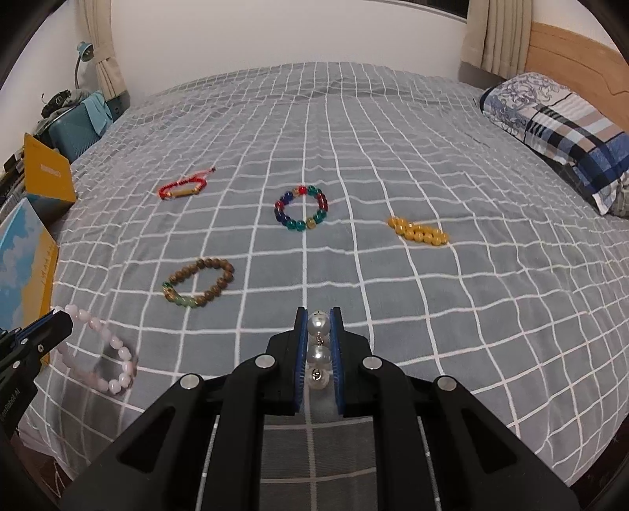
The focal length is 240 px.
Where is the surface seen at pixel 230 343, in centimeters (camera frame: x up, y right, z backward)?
(-6.4, -6.7, -16.1)

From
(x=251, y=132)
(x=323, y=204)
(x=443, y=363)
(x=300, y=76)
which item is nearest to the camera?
(x=443, y=363)

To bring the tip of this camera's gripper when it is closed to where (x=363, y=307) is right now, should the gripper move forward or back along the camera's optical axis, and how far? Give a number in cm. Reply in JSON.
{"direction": "forward", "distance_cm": 5.3}

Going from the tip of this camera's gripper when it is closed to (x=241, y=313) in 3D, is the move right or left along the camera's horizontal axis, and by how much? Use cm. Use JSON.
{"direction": "left", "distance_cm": 6.3}

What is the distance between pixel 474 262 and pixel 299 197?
0.204 m

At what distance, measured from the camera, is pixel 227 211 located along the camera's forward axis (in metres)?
0.254

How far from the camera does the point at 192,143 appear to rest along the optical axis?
439 mm

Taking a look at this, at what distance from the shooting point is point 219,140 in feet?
1.408

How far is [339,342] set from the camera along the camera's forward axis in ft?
0.287

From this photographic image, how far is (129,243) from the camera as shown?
0.226 meters

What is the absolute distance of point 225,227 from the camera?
0.775 feet

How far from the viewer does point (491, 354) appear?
14.6 cm

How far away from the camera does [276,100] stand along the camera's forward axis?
62.7 centimetres

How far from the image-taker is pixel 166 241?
22.4 centimetres

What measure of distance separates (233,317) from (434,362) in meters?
0.155

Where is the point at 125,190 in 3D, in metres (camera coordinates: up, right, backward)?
(0.117, -0.345, -0.313)

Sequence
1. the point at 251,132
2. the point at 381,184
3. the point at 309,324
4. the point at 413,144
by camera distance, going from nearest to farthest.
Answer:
1. the point at 309,324
2. the point at 381,184
3. the point at 413,144
4. the point at 251,132

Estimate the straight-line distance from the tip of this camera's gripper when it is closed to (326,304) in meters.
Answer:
0.055

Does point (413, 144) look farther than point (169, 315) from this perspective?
Yes

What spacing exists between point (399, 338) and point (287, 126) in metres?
0.469

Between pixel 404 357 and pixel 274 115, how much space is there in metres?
0.596

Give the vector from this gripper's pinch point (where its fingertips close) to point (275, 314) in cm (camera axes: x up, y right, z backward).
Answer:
(-0.8, -3.6, -4.8)

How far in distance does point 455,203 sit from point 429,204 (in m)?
0.037

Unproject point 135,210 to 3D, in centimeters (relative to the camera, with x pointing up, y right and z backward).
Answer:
(6.5, -26.9, -26.9)

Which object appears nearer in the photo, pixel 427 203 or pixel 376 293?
pixel 376 293

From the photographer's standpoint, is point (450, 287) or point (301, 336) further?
point (450, 287)

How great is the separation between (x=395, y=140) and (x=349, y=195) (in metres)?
0.228
